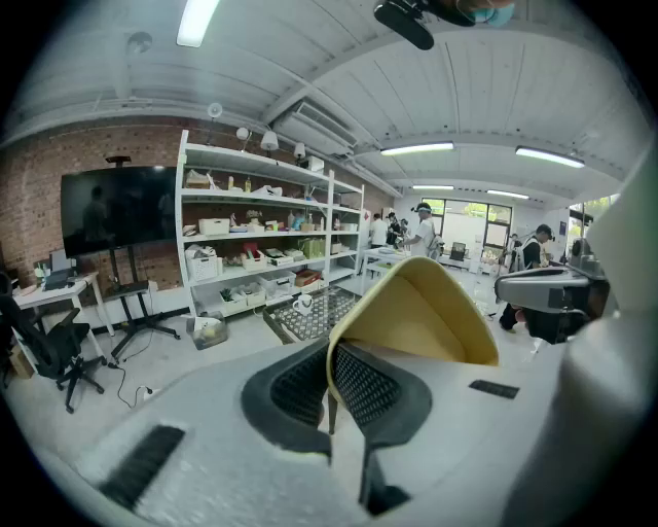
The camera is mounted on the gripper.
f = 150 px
**Question:** What distance separates the point at (294,237) from the camera?
**Answer:** 8.0 ft.

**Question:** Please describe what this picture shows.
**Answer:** A wide-angle view from a gripper shows a yellow, open object between its dark fingers in a bright workshop with white shelves, a black screen on a stand, and several people in the background.

**Question:** Depth reading at the point at (423,131)?
**Answer:** 6.3 ft.

**Question:** Estimate depth: the point at (331,213).
**Answer:** 8.0 ft.

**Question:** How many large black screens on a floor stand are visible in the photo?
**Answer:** There is one large black screen on a floor stand.

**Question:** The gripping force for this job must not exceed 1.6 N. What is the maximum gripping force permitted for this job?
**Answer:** 1.6 N

**Question:** Need the closer of the container at (417,315) and the point at (282,199) to the camera.
**Answer:** The container at (417,315).

